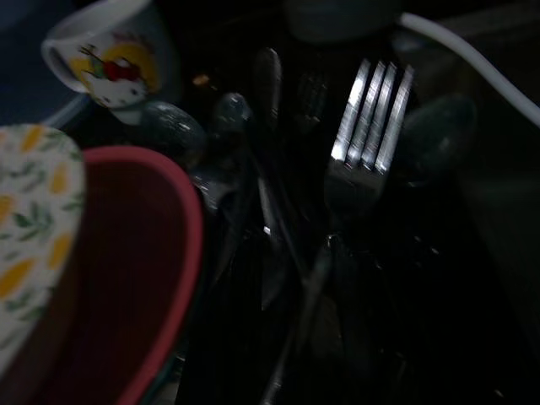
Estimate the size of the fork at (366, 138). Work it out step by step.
Actual span ~ 7.0 cm
Edges: (340, 223), (390, 63)
Span in the image = sqrt((390 - 340)**2 + (223 - 63)**2) = 168 px
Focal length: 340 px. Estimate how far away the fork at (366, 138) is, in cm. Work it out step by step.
Depth = focal length * actual span / span in the image = 340 * 7.0 / 168 = 14.2 cm
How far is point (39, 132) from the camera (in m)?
0.186
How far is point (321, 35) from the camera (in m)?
0.306
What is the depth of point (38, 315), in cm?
11.5
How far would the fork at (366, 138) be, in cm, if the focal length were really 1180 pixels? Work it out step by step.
Depth = focal length * actual span / span in the image = 1180 * 7.0 / 168 = 49.2 cm
